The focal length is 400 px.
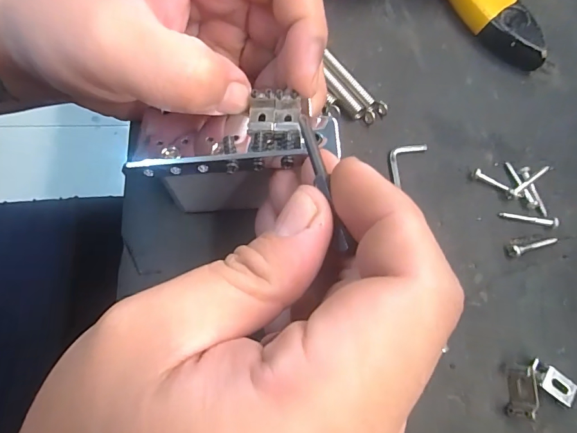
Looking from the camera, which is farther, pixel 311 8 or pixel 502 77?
pixel 502 77

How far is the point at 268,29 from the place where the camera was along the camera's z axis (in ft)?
0.557

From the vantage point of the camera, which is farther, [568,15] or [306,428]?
[568,15]

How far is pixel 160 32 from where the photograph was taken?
13.6 cm

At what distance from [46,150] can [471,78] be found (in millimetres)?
1160

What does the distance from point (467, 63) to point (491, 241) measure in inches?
4.27

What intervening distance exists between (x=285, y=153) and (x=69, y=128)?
1.075 meters

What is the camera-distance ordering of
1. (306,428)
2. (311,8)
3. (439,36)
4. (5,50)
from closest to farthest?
(306,428), (311,8), (5,50), (439,36)

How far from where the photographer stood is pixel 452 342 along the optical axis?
0.178m

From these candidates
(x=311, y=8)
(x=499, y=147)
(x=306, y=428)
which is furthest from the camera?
(x=499, y=147)

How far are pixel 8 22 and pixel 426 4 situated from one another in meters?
0.219

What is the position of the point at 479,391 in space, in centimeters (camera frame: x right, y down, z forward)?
(8.3, 7.6, 17.3)

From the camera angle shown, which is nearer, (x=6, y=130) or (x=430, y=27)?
(x=430, y=27)

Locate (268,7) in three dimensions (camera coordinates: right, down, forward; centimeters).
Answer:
(-0.8, -8.4, 16.1)

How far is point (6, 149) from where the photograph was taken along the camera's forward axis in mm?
1056

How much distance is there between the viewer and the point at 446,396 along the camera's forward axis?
172 millimetres

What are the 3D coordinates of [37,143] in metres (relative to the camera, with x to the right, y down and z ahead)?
(-0.681, -0.198, 1.080)

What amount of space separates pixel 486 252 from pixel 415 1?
15.9cm

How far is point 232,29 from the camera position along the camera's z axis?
0.178 meters

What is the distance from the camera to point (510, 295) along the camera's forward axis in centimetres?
18.7

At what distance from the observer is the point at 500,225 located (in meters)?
0.199

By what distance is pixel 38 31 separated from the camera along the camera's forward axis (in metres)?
0.142

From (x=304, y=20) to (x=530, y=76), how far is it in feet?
0.519
